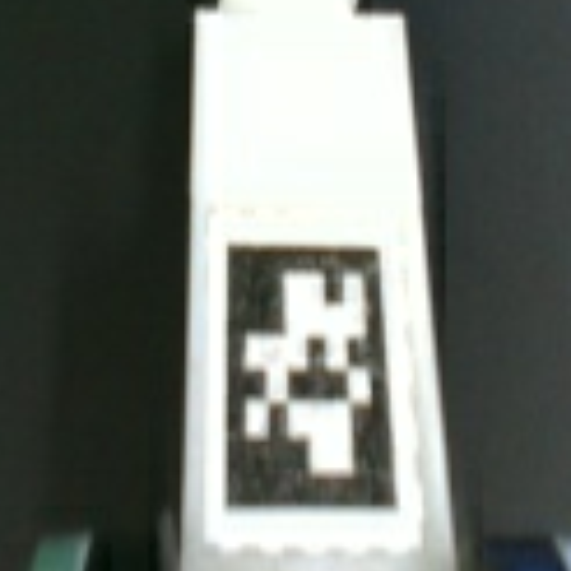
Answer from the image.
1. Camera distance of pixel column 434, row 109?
I'd say 140 millimetres.
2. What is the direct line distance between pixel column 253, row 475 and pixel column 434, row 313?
Close to 61 millimetres.
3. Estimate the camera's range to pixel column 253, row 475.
It's roughly 73 millimetres from the lens.
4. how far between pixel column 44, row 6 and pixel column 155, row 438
It comes to 58 millimetres.
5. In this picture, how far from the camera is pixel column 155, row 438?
Looks like 117 millimetres.
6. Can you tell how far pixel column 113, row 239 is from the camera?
Pixel column 113, row 239 sits about 127 millimetres away.
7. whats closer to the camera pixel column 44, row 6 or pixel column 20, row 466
The closer one is pixel column 20, row 466.
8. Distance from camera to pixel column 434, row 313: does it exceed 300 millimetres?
No
